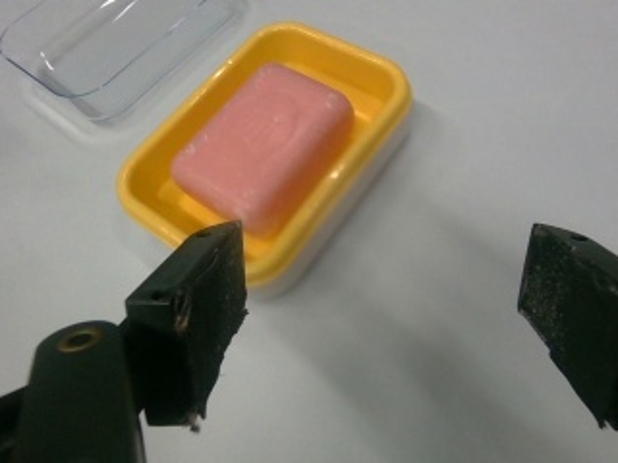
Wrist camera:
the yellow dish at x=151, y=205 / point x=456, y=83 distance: 17.4 centimetres.
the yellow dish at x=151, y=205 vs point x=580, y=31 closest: The yellow dish at x=151, y=205.
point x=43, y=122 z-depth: 27.2 centimetres.
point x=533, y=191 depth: 19.6 centimetres.
